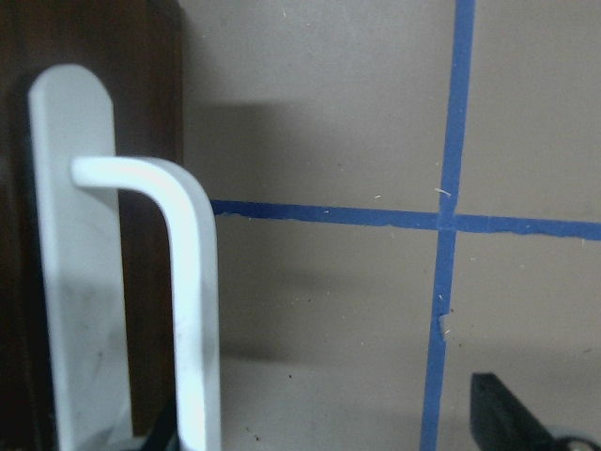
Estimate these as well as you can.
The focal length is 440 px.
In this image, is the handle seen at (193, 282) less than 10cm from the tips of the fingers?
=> Yes.
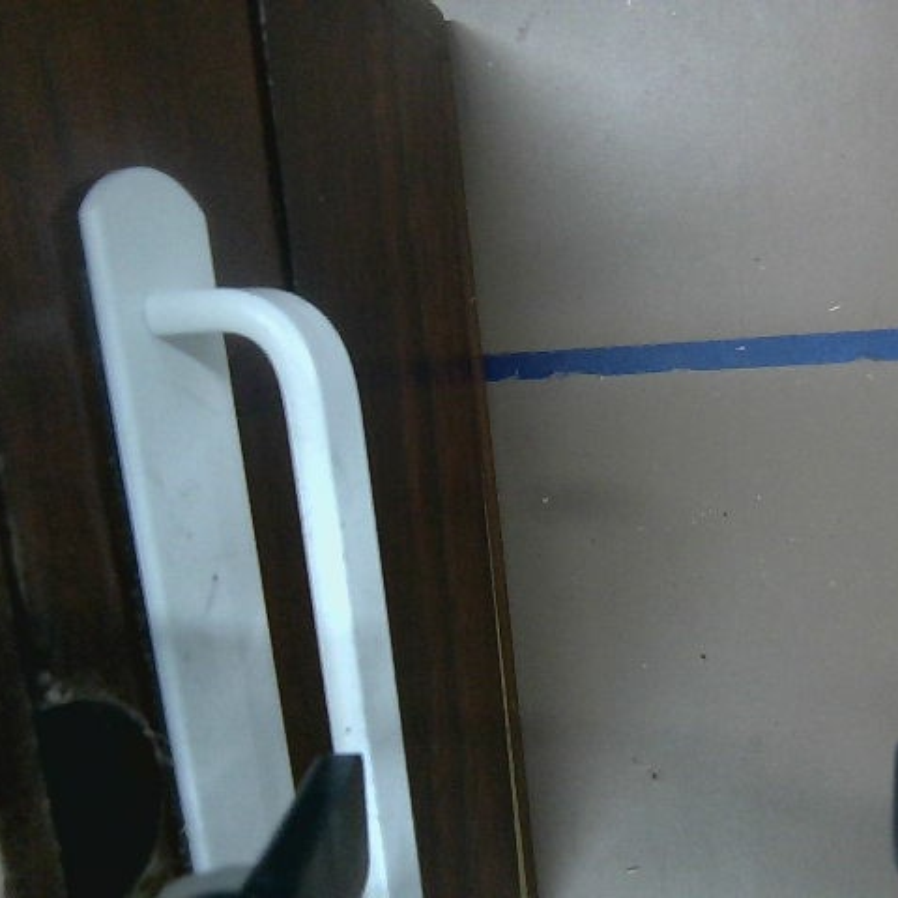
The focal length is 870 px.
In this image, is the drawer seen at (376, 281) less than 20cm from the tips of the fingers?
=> Yes.
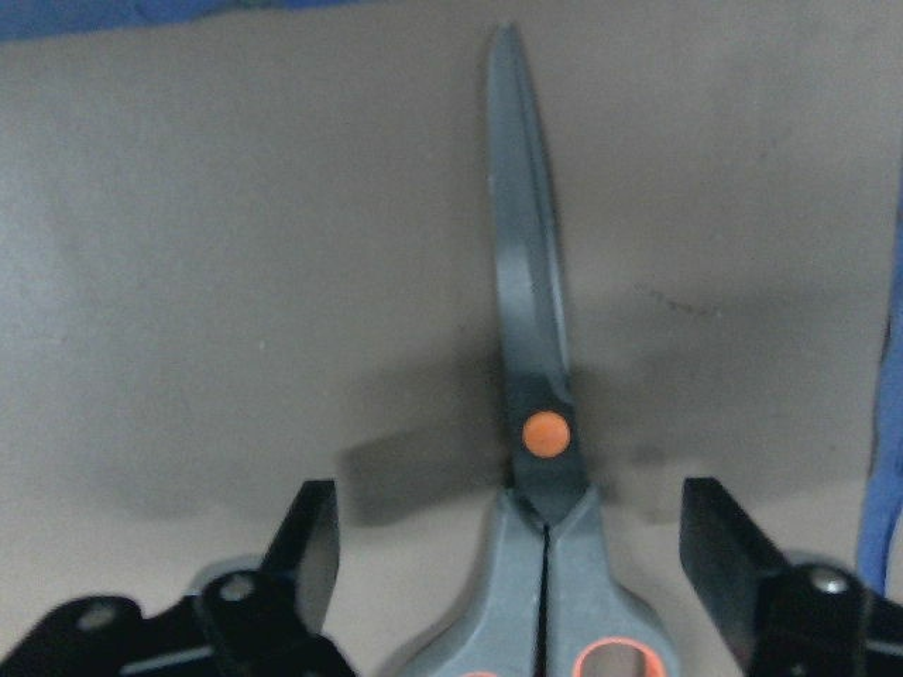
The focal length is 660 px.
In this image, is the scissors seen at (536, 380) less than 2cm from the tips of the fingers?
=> No.
